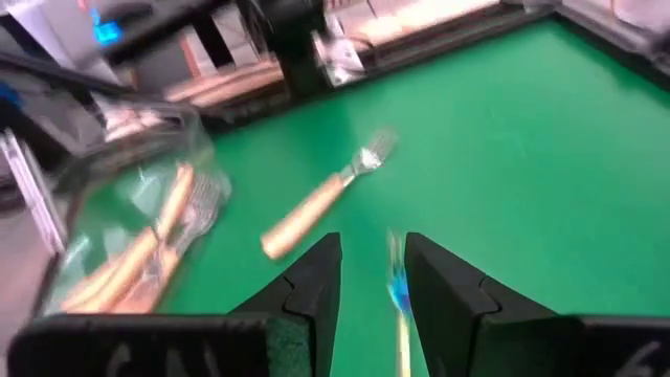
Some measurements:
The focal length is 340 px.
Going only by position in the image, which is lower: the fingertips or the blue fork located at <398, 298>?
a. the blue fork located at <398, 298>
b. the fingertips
a.
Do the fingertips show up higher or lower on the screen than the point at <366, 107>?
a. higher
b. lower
b.
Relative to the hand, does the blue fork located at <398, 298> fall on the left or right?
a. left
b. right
b.
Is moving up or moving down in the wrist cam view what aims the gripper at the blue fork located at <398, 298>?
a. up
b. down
b.
